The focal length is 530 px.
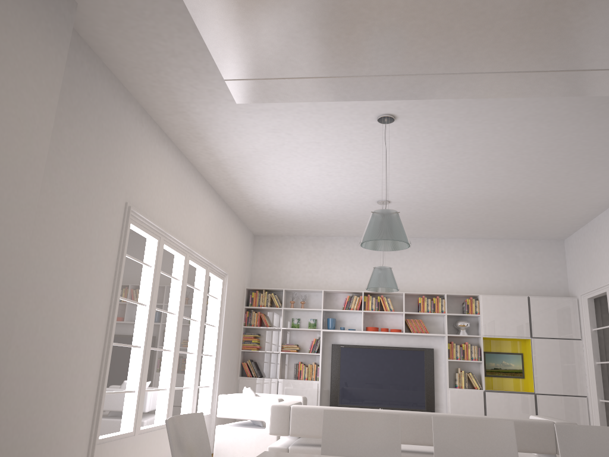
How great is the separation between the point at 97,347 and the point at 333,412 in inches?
83.5

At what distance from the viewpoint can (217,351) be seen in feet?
24.6

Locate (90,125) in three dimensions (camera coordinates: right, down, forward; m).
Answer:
(-1.68, -0.72, 4.15)

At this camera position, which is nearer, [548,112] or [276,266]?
[548,112]

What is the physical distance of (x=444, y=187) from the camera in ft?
22.1

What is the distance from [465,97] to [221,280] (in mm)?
4696

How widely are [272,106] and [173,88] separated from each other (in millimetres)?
901

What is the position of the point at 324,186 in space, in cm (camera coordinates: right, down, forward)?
(26, -41, 695)

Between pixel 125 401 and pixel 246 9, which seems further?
pixel 125 401

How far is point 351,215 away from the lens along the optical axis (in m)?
8.16

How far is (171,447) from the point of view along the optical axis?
2.15 m

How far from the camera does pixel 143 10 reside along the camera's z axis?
3672 millimetres

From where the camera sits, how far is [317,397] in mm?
8374

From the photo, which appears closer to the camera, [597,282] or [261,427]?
[261,427]

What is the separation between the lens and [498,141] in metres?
5.40

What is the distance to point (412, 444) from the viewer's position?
453cm

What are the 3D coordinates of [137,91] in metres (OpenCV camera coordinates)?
(-1.52, -1.14, 4.77)

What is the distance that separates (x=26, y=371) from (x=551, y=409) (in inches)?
288

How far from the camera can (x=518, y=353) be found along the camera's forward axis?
8.44m

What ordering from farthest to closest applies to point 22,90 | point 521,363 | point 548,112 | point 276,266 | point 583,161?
point 276,266, point 521,363, point 583,161, point 548,112, point 22,90

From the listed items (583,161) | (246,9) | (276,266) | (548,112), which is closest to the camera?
(246,9)

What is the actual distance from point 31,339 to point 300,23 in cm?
272

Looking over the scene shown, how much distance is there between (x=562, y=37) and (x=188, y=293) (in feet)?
15.8
